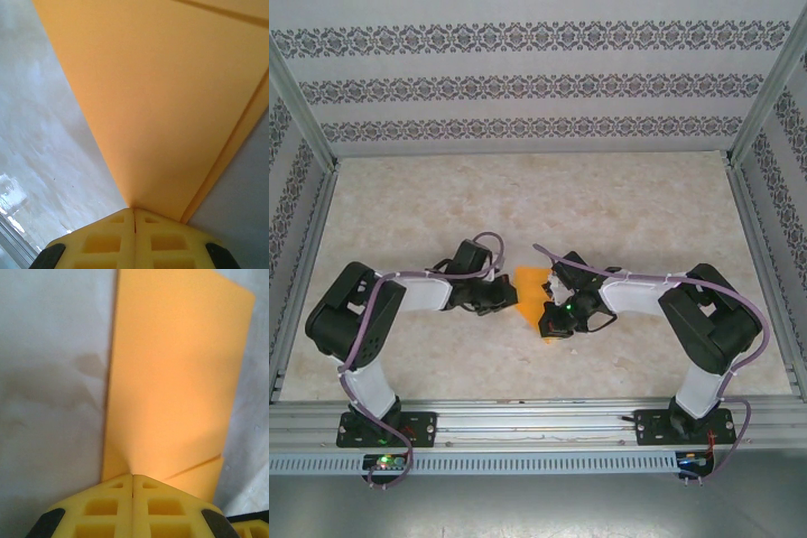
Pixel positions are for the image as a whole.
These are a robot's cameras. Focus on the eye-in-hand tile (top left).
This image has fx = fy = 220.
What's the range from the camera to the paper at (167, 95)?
About 6.2 cm.
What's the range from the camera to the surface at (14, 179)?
About 16.6 cm.
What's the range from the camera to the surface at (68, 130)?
About 9.8 cm.
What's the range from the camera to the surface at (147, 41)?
About 6.0 cm.
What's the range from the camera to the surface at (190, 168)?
About 6.7 cm.
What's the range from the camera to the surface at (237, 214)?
About 6.4 cm.
